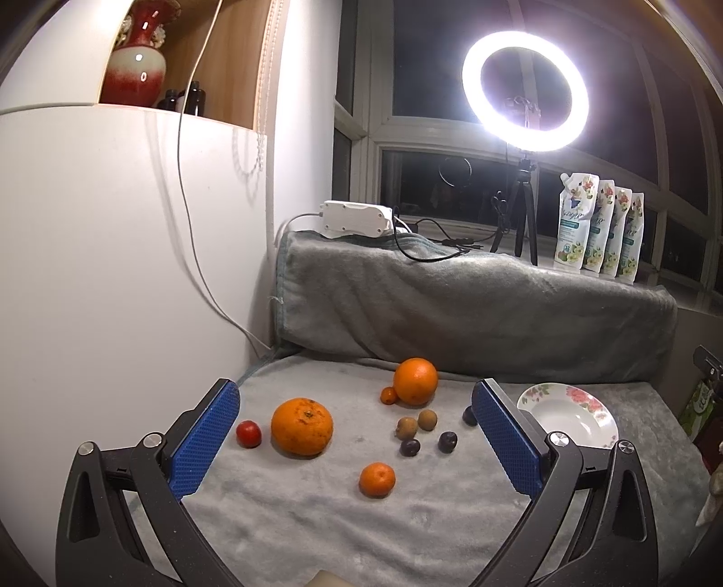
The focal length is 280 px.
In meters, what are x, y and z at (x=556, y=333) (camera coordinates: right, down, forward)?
(0.329, 0.055, 0.367)

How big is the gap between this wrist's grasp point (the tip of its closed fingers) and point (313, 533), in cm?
19.6

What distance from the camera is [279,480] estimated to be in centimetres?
24.6

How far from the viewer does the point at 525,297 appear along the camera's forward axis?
365mm

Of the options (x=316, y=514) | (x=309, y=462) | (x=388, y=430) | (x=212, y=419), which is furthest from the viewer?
(x=388, y=430)

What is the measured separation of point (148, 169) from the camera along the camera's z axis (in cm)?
20.1

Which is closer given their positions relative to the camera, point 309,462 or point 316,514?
point 316,514

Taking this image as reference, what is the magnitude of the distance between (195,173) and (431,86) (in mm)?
1099

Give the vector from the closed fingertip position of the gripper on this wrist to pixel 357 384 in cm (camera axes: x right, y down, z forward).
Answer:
(0.2, 9.7, 29.1)

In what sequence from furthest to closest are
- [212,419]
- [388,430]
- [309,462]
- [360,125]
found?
[360,125] > [388,430] > [309,462] > [212,419]

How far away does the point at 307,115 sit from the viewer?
1.618 feet

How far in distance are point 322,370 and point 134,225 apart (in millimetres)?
353

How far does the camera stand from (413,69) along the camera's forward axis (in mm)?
872

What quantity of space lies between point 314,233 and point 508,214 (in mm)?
368

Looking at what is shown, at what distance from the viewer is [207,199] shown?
11.79 inches

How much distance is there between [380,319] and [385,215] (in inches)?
6.53

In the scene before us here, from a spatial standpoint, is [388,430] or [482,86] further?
[482,86]

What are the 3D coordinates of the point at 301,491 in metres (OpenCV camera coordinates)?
(-0.057, 0.198, 0.235)

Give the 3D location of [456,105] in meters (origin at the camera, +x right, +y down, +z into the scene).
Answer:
(0.418, -0.812, 0.895)

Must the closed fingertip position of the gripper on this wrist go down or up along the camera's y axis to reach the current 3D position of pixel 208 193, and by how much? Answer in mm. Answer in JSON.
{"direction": "up", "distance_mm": 171}

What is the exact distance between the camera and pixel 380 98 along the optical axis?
3.088ft

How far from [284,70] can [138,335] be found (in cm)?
48.0

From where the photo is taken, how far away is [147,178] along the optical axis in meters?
0.20

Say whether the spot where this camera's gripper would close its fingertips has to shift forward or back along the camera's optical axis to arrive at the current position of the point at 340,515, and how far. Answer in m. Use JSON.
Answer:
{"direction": "forward", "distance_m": 0.080}

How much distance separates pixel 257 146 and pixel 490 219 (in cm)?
103.1

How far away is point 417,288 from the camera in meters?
0.41

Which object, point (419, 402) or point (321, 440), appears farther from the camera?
point (419, 402)
